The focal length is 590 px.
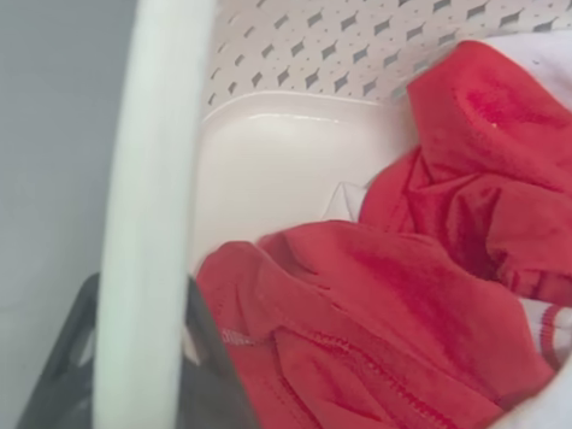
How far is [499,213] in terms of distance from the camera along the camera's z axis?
0.231 metres

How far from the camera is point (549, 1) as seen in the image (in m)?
0.253

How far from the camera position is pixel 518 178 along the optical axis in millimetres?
245

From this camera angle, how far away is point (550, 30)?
264 mm

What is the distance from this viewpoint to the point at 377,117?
0.931 feet

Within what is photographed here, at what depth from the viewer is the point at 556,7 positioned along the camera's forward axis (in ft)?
0.836
